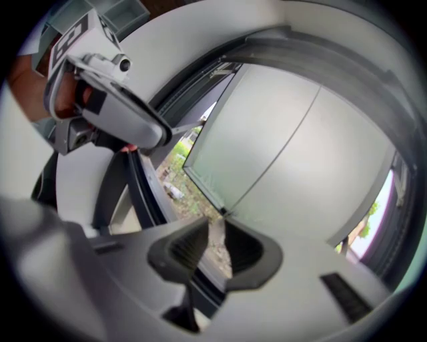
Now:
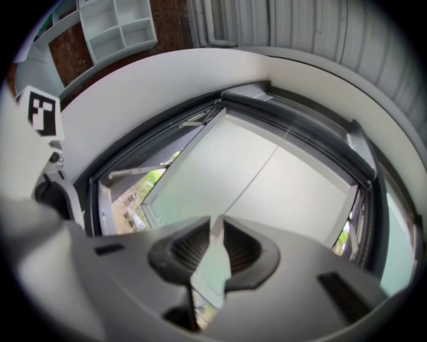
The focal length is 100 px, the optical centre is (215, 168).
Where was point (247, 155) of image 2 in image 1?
[290, 96]
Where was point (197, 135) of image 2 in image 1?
[228, 85]
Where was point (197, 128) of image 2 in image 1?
[228, 77]
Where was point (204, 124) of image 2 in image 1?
[234, 72]
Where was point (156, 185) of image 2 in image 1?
[195, 145]
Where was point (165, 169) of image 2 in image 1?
[202, 127]
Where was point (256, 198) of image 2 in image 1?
[306, 140]
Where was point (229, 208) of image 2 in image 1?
[279, 153]
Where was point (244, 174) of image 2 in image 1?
[290, 116]
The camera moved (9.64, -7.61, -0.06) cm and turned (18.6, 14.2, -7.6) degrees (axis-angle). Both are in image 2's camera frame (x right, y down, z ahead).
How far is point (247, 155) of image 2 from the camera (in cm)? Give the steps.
Match in image 1: (290, 96)
Lens distortion: too large to triangulate
Depth by eye ≈ 44.9 cm
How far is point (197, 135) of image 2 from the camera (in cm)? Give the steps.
Match in image 1: (228, 85)
Lens distortion: too large to triangulate
Depth by eye ≈ 54.5 cm
